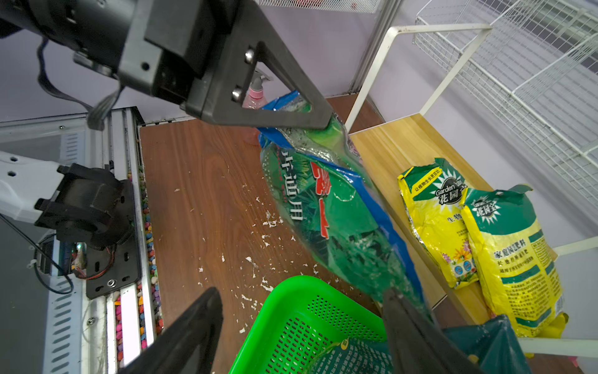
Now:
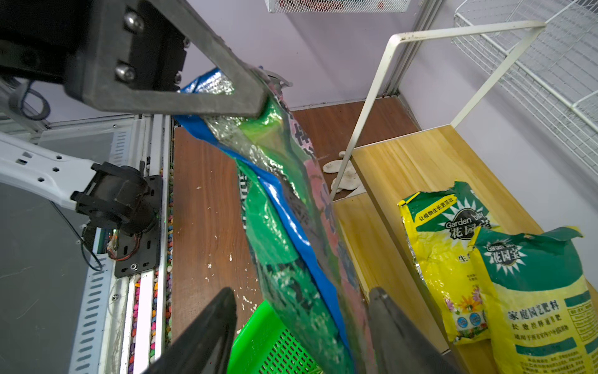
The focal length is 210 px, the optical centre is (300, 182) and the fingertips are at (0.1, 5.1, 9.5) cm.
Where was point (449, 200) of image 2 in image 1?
[436, 172]
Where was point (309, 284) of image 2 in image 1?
[386, 242]
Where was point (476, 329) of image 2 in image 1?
[468, 274]
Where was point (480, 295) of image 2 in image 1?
[469, 246]
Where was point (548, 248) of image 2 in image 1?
[512, 201]
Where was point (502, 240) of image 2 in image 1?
[482, 198]
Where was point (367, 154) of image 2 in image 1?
[357, 141]
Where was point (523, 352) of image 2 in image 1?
[507, 281]
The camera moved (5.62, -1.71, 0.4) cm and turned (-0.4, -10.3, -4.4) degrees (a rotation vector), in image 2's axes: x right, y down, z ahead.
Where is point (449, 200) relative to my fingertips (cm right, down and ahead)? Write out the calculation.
In image 1: (436, 172)
Lens distortion: small
With the camera's turn undone = (436, 172) rotated by (0.4, 10.3, 4.4) degrees = (498, 183)
Shift in x = 498 - 449 = 49 px
Pixels from centre = 498 - 300 = 198 px
Depth = (focal length * move right - pixels from centre * move ahead) / shift = (210 * 5.62 - 198 * 0.4) / 49 = (1180.2 - 79.2) / 49 = 1101 / 49 = 22.5 cm
Right of the camera = (x - centre x) * depth / focal length = (449 - 300) * 22.5 / 210 = 16.0 cm
Down from the camera = (y - centre y) * depth / focal length = (200 - 182) * 22.5 / 210 = 1.9 cm
From the fingertips = (right, down, depth) - fingertips = (16.0, 1.9, 22.5) - (0.1, 5.1, 9.5) = (15.9, -3.2, 13.0) cm
Between the fingers? no
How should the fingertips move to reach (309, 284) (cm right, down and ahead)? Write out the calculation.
In image 1: (386, 242)
Lens distortion: small
With the camera's turn undone = (386, 242) rotated by (0.4, 10.3, 4.4) degrees = (428, 255)
Shift in x = 428 - 309 = 119 px
Pixels from centre = 428 - 300 = 128 px
Depth = (focal length * move right - pixels from centre * move ahead) / shift = (210 * 5.62 - 128 * 0.4) / 119 = (1180.2 - 51.2) / 119 = 1129 / 119 = 9.5 cm
Right of the camera ≈ 0.4 cm
Down from the camera ≈ 4.3 cm
From the fingertips = (right, down, depth) - fingertips = (0.4, 4.3, 9.5) - (0.1, 5.1, 9.5) = (0.3, -0.8, 0.0) cm
Between the fingers? yes
